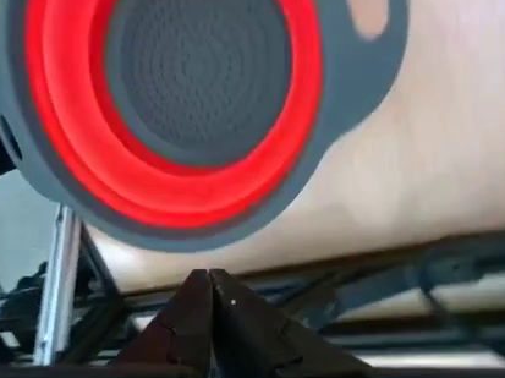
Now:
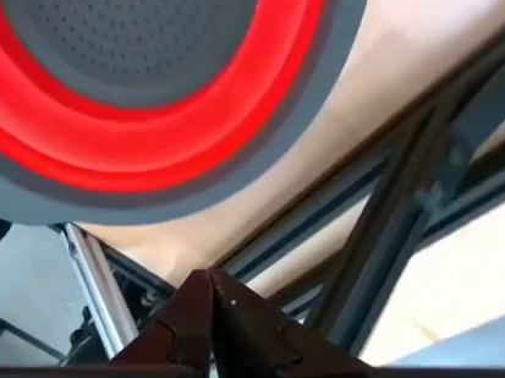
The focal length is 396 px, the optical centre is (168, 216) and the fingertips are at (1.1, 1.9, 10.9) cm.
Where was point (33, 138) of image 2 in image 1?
[83, 152]
